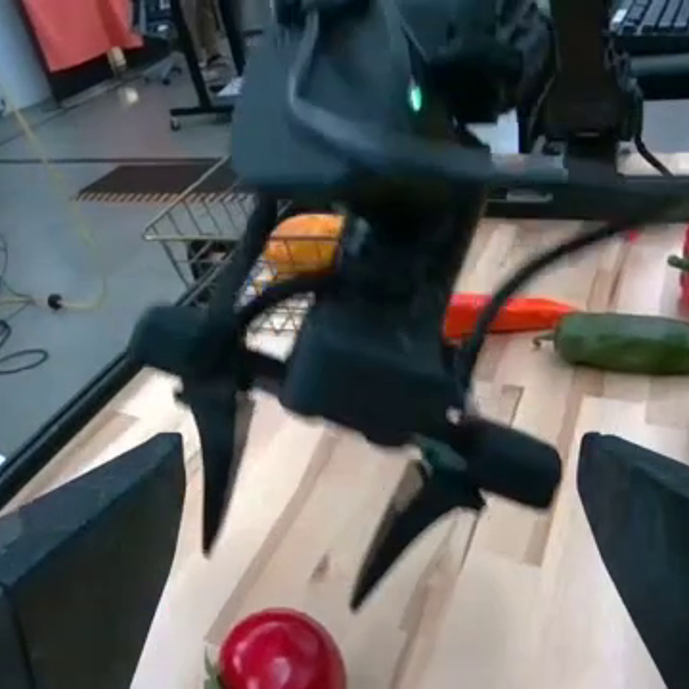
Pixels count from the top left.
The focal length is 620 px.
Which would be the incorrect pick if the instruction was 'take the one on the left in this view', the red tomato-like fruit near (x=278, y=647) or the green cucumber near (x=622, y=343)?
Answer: the green cucumber
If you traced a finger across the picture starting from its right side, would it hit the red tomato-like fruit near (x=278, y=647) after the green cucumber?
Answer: yes
